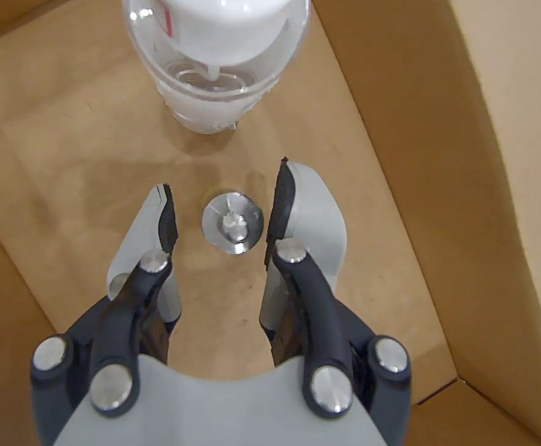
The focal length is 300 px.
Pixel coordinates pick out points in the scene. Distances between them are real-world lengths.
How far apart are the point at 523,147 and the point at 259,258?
0.13 m

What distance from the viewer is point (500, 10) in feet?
0.37

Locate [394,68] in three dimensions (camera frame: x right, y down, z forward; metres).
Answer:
(0.055, -0.068, 0.127)

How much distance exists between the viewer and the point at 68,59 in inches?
4.89

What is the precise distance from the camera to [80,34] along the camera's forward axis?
123 millimetres

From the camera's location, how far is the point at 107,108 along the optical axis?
134 millimetres

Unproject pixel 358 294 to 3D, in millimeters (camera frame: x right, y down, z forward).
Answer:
(52, 43, 190)

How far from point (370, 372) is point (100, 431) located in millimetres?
57

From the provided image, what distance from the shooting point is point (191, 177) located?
15.2 centimetres

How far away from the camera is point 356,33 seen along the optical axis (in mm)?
132

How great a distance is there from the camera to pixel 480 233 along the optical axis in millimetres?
139

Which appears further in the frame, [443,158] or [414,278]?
[414,278]

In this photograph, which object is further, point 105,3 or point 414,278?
point 414,278

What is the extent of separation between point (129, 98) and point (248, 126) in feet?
0.21

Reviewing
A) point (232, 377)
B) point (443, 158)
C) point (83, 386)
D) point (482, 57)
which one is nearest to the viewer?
point (83, 386)

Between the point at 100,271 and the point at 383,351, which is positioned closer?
the point at 383,351

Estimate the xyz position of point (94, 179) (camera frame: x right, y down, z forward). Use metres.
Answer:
(-0.092, -0.022, 0.141)

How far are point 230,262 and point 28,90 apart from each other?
0.14m

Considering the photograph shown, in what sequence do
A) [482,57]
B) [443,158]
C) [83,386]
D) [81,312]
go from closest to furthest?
[83,386], [482,57], [443,158], [81,312]

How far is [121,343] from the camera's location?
0.215ft

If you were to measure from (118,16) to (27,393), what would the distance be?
0.594 ft

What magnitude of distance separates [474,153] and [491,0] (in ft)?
0.20

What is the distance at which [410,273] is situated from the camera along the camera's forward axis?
0.19 m
